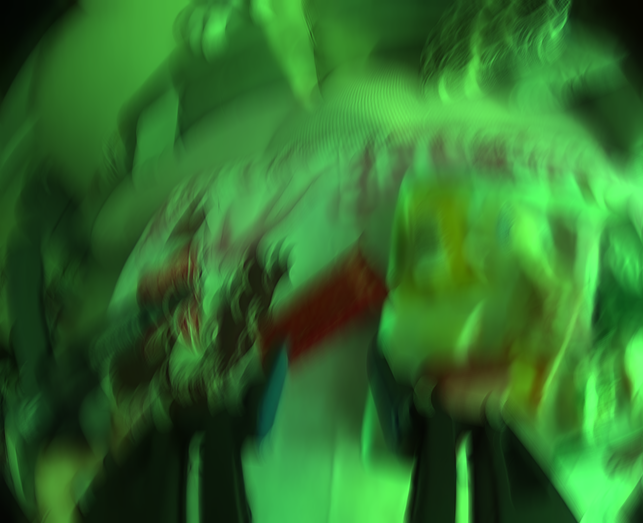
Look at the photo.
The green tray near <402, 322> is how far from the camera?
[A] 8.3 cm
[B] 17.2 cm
[B]
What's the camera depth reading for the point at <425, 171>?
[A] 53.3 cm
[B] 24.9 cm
[B]
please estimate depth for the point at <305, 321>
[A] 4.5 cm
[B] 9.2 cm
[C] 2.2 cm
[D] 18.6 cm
[D]
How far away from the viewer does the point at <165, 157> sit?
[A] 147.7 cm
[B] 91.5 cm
[B]
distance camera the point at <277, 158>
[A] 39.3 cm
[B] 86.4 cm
[A]
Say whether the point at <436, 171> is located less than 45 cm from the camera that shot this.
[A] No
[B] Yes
[B]
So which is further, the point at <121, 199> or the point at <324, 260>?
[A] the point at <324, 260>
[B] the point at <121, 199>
[B]
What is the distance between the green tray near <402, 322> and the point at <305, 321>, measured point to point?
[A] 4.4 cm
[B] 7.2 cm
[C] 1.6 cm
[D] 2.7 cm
[B]
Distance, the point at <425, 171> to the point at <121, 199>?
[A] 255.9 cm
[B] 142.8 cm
[B]
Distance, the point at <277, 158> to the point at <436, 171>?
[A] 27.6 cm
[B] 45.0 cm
[A]
